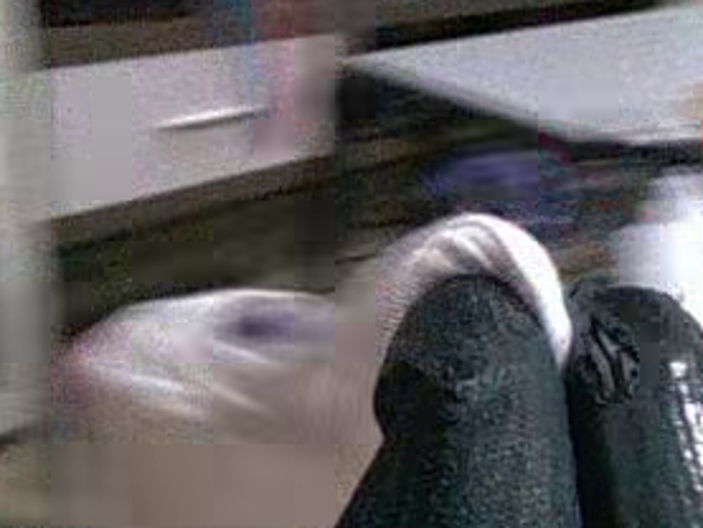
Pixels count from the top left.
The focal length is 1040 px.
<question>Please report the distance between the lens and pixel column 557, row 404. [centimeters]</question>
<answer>7.4 centimeters</answer>
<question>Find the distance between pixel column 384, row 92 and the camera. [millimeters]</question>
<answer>902 millimeters</answer>
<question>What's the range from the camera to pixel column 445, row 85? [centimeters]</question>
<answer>86.9 centimeters</answer>
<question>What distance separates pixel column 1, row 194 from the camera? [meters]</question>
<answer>1.073 meters</answer>
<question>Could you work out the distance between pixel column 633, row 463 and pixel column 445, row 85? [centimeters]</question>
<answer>82.0 centimeters</answer>
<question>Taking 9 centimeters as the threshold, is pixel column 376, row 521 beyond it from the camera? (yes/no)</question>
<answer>no</answer>
